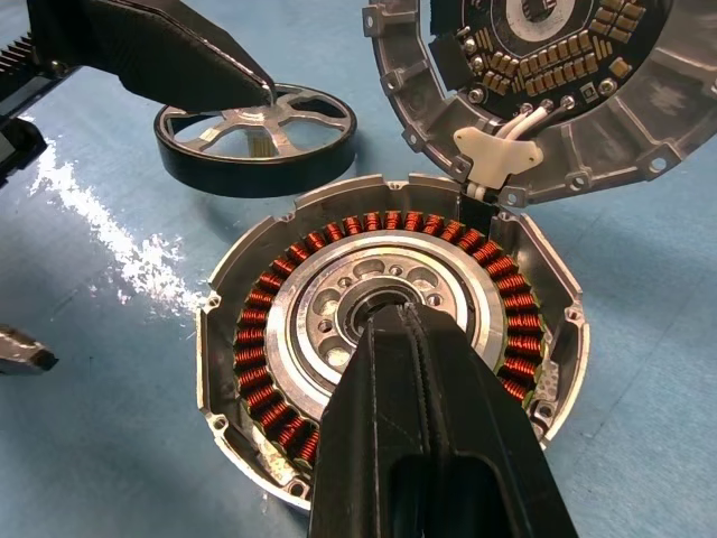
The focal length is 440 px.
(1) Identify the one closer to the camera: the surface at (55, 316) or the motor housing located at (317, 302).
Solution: motor housing located at (317, 302)
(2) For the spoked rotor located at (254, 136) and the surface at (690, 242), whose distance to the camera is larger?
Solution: spoked rotor located at (254, 136)
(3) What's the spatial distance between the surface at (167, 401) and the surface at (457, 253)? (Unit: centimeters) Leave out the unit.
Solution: 10.4
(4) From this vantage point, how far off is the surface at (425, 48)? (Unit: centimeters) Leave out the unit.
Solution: 12.4
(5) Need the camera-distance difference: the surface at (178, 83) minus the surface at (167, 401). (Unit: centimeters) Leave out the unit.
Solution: -2.8
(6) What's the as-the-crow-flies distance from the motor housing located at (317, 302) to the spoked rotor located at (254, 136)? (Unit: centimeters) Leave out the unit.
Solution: 9.8
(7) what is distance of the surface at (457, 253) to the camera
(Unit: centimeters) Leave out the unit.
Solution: 12.6
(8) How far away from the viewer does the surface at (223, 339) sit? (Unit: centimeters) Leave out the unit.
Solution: 12.2
